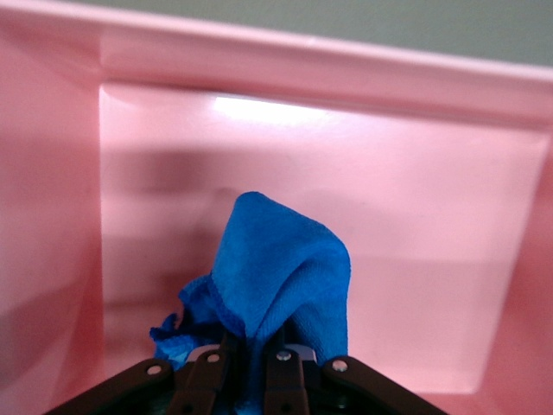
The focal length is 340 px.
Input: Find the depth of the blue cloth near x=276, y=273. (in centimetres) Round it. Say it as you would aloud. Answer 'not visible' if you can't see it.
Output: Fourteen centimetres
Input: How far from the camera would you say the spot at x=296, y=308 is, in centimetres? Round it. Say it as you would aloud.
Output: Fifteen centimetres
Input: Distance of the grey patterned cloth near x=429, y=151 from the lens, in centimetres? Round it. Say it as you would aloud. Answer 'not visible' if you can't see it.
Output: not visible
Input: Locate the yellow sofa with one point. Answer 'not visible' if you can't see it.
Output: not visible
